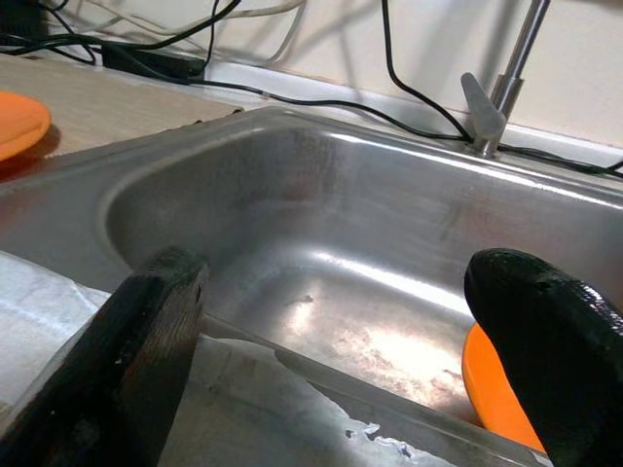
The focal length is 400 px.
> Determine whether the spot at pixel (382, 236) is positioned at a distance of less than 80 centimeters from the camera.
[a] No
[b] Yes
[b]
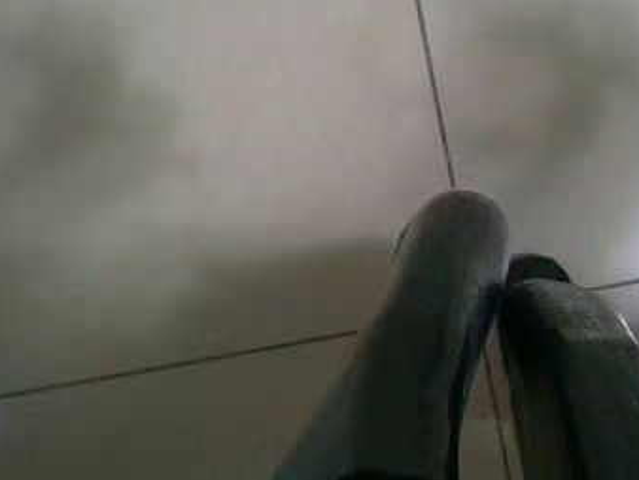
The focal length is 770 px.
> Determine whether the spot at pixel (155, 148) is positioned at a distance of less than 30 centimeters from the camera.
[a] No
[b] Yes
[a]
